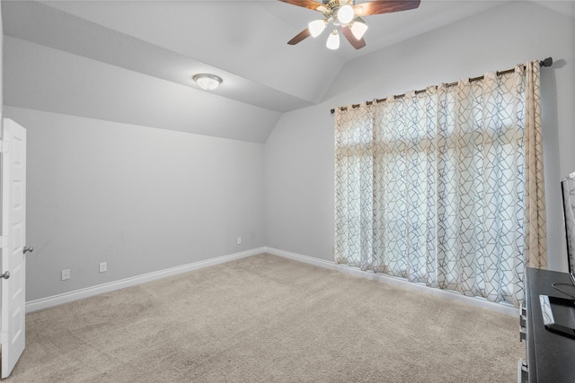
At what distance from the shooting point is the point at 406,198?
3.26 metres

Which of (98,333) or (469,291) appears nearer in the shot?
(98,333)

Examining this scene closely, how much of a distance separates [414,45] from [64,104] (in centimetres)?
415

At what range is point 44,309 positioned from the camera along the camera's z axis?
9.33 ft

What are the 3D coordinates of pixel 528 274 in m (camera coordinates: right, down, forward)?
(1.52, 0.52, 1.67)

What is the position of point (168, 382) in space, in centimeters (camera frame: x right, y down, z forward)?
(-80, 129, 179)

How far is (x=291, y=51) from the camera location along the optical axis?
3.28 m

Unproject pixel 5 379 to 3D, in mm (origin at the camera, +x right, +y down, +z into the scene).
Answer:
(-1942, 1301, 1830)

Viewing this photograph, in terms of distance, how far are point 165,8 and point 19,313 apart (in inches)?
109

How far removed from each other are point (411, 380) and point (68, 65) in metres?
4.04

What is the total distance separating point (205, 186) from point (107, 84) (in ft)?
6.17

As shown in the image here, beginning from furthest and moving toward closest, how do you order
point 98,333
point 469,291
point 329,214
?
point 329,214 → point 469,291 → point 98,333

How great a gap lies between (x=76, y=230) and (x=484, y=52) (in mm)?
4972

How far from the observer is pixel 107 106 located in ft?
10.4

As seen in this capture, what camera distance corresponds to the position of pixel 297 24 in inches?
118

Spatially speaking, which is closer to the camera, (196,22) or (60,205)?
(196,22)

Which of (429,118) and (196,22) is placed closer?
(196,22)

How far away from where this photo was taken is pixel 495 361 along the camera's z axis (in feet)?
6.46

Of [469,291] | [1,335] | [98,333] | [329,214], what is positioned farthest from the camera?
[329,214]

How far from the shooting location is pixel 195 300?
3051 millimetres

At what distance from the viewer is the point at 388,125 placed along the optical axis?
3434 mm

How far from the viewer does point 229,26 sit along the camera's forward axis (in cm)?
268

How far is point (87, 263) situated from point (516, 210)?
15.5 ft
